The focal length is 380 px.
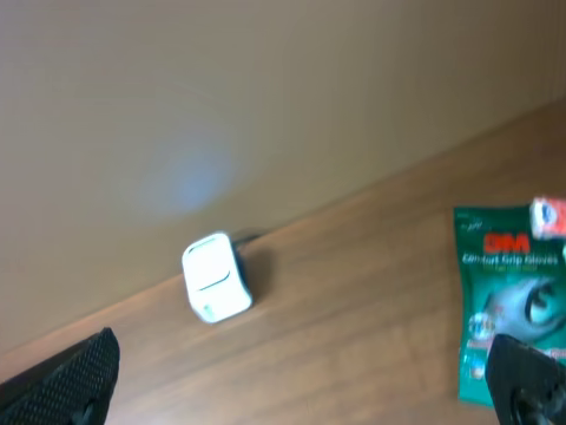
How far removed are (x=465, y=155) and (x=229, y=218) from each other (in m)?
0.448

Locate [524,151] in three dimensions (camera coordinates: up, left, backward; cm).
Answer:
(10.4, -41.2, -62.7)

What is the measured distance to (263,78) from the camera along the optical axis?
1.839 ft

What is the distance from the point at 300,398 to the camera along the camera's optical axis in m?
0.508

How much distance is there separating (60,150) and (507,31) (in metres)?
0.705

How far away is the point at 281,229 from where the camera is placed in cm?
74.3

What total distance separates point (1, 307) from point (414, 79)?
34.05 inches

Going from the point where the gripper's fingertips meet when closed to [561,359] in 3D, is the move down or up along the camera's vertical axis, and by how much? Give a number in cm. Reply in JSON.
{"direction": "down", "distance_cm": 12.6}

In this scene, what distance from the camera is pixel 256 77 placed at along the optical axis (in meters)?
0.558

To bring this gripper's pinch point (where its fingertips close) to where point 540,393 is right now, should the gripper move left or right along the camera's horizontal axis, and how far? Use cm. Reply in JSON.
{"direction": "right", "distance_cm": 4.6}

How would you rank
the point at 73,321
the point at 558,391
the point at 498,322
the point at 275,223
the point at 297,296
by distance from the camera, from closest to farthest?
1. the point at 558,391
2. the point at 498,322
3. the point at 297,296
4. the point at 275,223
5. the point at 73,321

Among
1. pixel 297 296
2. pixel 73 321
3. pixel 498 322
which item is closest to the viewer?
pixel 498 322

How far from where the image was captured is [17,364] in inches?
31.58

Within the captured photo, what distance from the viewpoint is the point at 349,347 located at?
52.6 cm

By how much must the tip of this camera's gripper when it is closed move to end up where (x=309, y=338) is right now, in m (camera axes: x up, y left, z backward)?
(-0.150, -0.035, -0.468)

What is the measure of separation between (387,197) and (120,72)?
467mm

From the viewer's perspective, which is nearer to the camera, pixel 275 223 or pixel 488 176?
pixel 488 176

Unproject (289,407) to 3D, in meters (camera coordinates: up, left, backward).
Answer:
(-0.259, -0.009, -0.506)

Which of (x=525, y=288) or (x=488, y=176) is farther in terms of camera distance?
(x=488, y=176)

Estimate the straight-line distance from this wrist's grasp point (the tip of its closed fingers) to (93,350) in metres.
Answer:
0.047

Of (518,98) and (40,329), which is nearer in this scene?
(518,98)

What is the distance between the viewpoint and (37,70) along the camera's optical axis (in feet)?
1.645

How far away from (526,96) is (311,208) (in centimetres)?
43.8

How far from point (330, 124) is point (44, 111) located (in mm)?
417

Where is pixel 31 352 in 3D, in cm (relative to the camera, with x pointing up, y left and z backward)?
(-28.8, 51.7, -81.0)

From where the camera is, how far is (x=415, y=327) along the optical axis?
0.506 meters

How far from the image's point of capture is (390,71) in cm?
58.6
